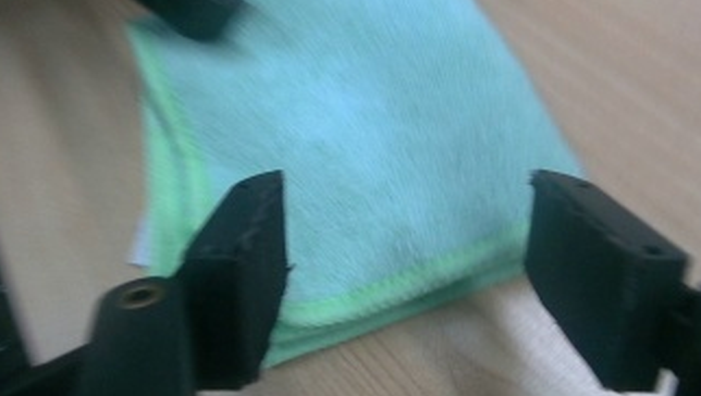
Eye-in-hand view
Which one's nearer, the surface at (25, 331) or the surface at (384, 390)?
The closer one is the surface at (384, 390).
Which one's nearer, the surface at (197, 288) or the surface at (499, 131)?
The closer one is the surface at (197, 288).
what depth is the surface at (312, 220) at
Measure in cm.
Roughly 15.3 centimetres from the viewpoint.
Between the surface at (564, 83) and the surface at (197, 288), how far is it? Measure in cm.
The distance is about 14.4 centimetres.
